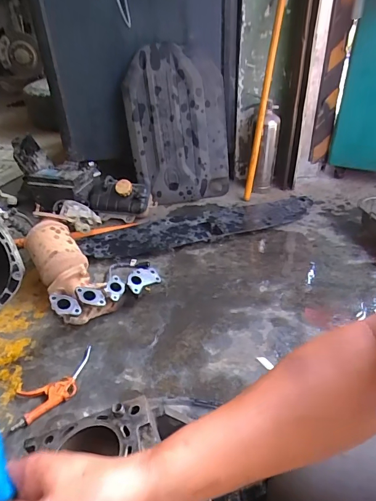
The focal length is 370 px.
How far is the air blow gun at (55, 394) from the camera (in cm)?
84.2
